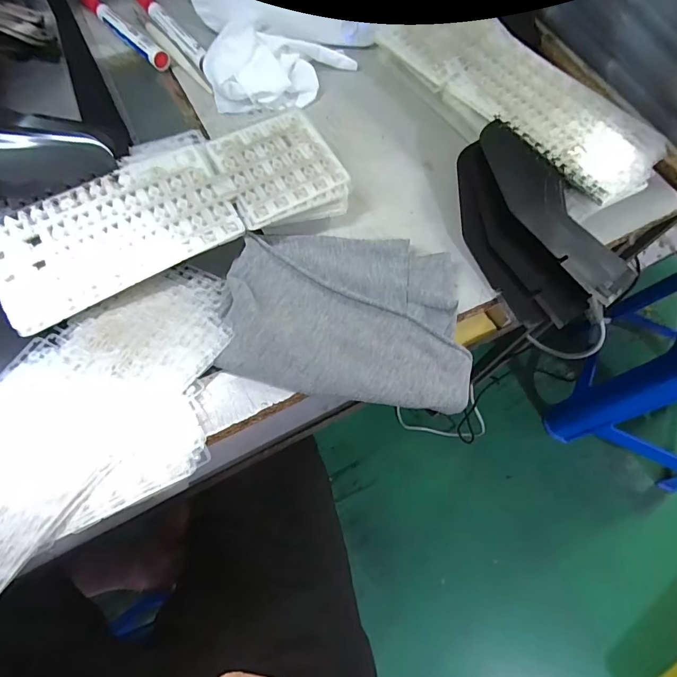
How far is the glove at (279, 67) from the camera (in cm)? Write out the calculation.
Edge pixels: (203, 67), (357, 67)
Physical size ≈ 13.9 cm
Apparent size = 357 − 203 = 154 px
Focal length ≈ 420 px
Depth = focal length × physical size / apparent size = 420 × 13.9 / 154 = 37.9 cm
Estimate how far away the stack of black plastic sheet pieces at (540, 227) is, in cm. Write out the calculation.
Edge pixels: (481, 131), (613, 301)
Physical size ≈ 16.0 cm
Apparent size = √((613 − 481)² + (301 − 131)²) = 215 px
Depth = focal length × physical size / apparent size = 420 × 16.0 / 215 = 31.3 cm
